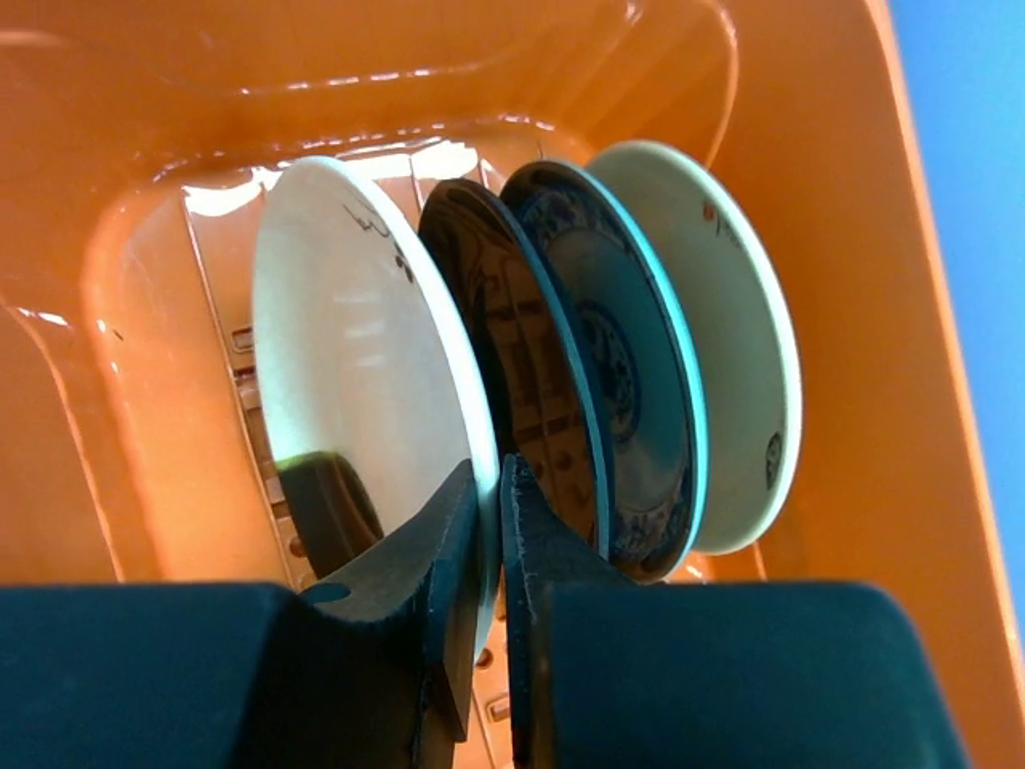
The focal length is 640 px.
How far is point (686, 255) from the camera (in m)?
0.197
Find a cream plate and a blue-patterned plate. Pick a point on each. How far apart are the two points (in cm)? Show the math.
Cream plate: pixel (699, 231), depth ~ 18.8 cm
Blue-patterned plate: pixel (574, 223), depth ~ 20.1 cm
Gap across the image ~ 3.6 cm
Depth gap = 20.1 - 18.8 = 1.3 cm
Straight-line distance = sqrt(gap across the image**2 + depth gap**2) = sqrt(3.6**2 + 1.3**2) = 3.8 cm
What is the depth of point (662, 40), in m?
0.226
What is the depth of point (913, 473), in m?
0.202
